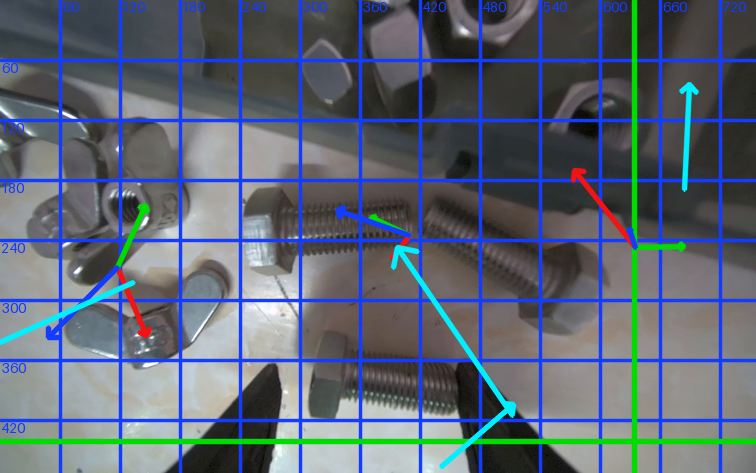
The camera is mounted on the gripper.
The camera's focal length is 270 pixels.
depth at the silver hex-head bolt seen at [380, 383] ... 3.6 in.
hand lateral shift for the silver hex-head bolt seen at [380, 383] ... 0.1 in to the right.
